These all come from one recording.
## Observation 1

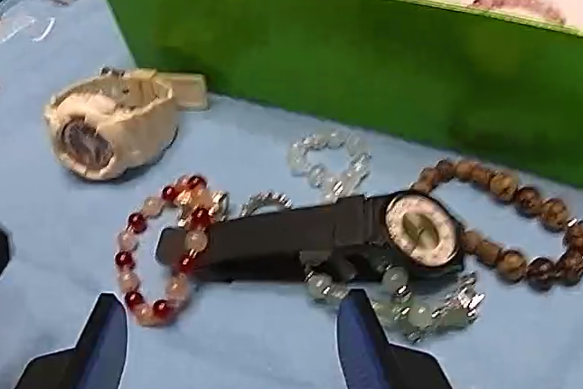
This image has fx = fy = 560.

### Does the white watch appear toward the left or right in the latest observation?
Left

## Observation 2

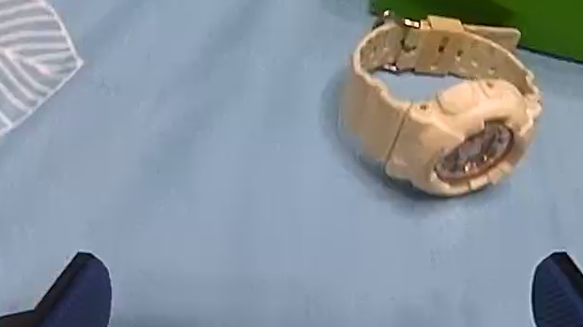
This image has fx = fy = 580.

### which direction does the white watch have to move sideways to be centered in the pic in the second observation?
Left

